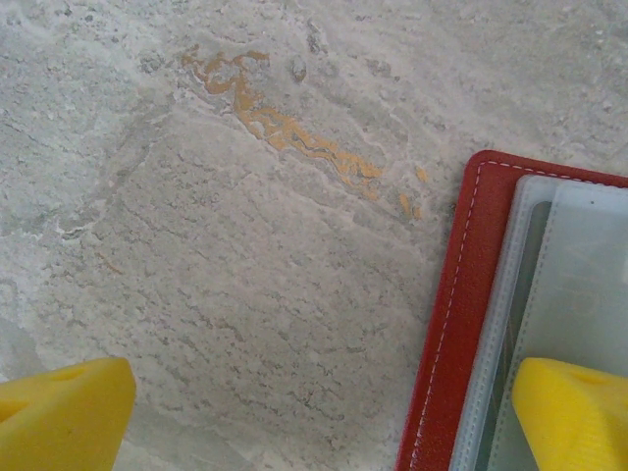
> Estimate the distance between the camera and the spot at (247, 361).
approximately 0.114 metres
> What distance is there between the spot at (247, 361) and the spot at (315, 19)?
approximately 0.103 metres
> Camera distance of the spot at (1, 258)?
approximately 0.127 metres
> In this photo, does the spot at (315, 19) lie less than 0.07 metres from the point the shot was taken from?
no
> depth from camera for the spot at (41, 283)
approximately 0.124 metres
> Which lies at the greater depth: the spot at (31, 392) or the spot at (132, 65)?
the spot at (132, 65)
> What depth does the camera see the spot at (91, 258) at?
approximately 0.122 metres
